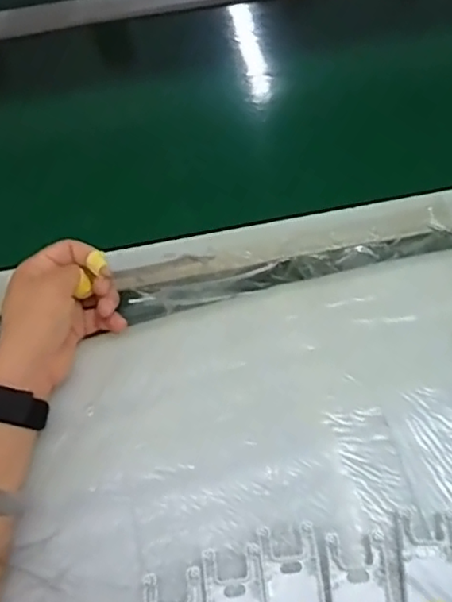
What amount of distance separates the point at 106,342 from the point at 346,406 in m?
0.196

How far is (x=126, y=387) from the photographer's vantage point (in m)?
0.475

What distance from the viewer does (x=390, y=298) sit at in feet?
1.599

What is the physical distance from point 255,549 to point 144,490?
3.54 inches

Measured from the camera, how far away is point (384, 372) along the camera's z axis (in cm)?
46.4

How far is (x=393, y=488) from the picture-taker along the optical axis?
0.427 metres

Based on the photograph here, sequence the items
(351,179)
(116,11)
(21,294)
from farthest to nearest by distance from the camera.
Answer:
(351,179) → (116,11) → (21,294)

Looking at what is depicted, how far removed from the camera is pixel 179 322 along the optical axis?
0.496 m

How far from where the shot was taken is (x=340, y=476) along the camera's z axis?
0.433 meters

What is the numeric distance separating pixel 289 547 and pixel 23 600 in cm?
18.2

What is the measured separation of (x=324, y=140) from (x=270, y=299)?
38.0 centimetres

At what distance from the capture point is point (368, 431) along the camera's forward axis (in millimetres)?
447

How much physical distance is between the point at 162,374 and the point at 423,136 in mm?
468

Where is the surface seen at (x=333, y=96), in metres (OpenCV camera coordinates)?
(0.140, -0.266, 0.779)

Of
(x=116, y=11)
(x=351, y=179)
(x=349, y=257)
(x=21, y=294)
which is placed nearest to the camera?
(x=21, y=294)

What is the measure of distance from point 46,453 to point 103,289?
0.129 m

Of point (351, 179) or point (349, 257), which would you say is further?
point (351, 179)

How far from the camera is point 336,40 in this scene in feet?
2.493

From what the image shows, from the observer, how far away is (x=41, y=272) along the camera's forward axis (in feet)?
1.485

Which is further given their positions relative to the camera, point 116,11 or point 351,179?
point 351,179

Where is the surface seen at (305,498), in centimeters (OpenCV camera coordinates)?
(5.6, 13.9, 42.4)

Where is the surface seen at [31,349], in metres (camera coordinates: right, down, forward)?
(-0.133, 0.033, 0.416)

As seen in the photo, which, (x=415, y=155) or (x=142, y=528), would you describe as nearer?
(x=142, y=528)
